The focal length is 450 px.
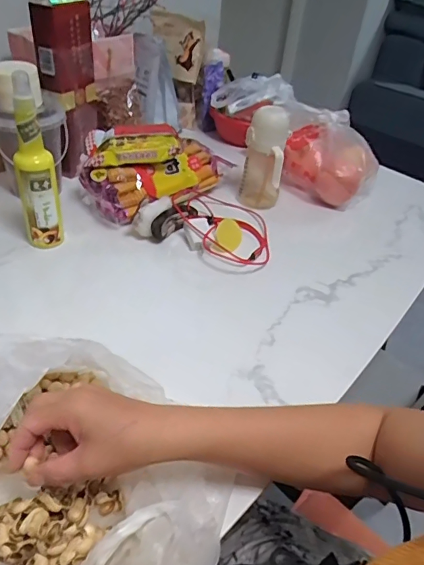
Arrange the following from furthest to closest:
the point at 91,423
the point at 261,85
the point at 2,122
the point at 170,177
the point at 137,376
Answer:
the point at 261,85 → the point at 170,177 → the point at 2,122 → the point at 137,376 → the point at 91,423

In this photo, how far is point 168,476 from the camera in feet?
1.32

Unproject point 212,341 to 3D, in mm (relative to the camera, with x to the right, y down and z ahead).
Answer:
(1, 97, 733)

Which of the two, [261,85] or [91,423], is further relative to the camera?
[261,85]

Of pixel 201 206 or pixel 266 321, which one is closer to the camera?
pixel 266 321

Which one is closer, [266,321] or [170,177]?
[266,321]

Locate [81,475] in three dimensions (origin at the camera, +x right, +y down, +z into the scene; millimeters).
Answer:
(-100, 147, 340)

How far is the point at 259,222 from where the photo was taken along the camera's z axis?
2.637 ft

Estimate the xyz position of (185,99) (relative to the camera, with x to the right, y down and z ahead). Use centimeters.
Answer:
(-6.3, -44.0, 107.3)

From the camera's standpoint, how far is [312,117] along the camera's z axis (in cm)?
87.2

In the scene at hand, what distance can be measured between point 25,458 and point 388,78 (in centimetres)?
229.2

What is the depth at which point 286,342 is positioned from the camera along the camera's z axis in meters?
0.57

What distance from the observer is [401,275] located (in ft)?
2.32

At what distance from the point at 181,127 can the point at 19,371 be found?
83.0cm

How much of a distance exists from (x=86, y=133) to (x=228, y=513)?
69.7cm

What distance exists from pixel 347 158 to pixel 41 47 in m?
0.55

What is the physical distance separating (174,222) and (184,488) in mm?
437

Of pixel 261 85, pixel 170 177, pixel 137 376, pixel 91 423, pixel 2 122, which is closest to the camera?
pixel 91 423

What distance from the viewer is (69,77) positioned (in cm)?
77.6

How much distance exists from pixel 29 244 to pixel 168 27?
63.6cm

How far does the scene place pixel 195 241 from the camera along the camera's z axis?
70.2 cm

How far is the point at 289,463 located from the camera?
15.01 inches

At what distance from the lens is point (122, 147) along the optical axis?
72.9 cm
